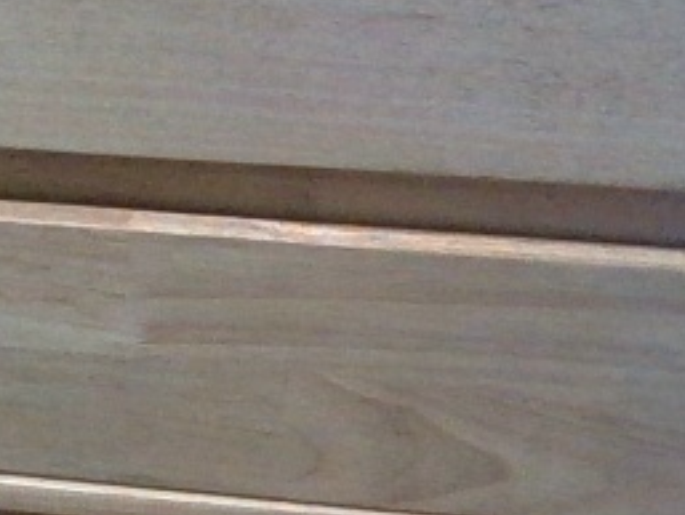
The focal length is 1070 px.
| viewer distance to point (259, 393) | 0.43 m |
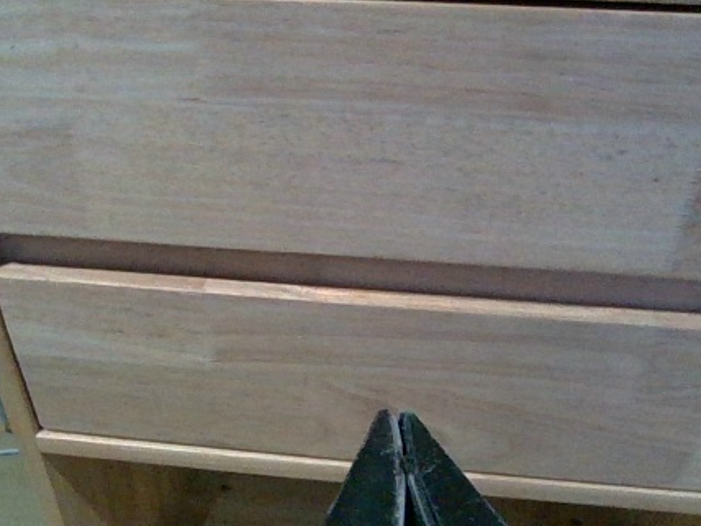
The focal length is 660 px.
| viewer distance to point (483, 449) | 0.42 m |
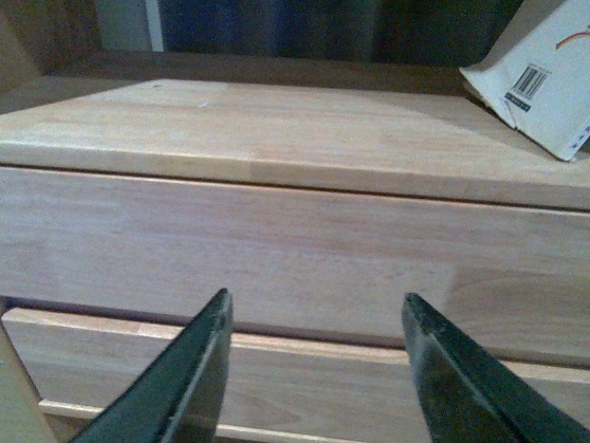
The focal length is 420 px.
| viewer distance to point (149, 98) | 0.38 m |
